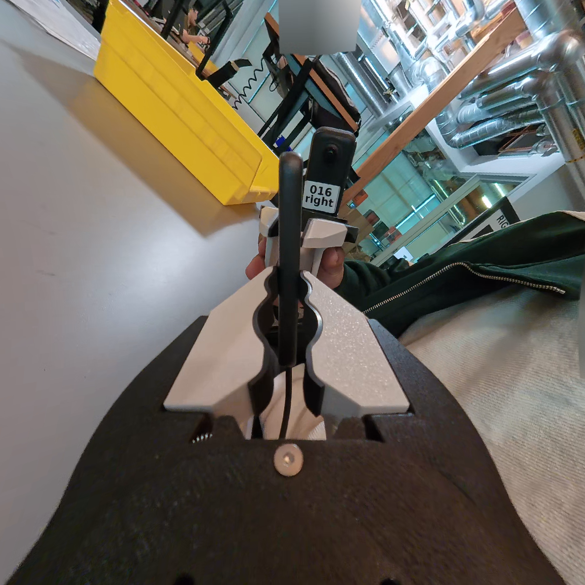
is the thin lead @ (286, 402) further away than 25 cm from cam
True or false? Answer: False
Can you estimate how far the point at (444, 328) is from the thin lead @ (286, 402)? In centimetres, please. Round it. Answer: 22 cm
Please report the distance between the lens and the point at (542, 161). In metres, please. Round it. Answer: The depth is 2.59 m.
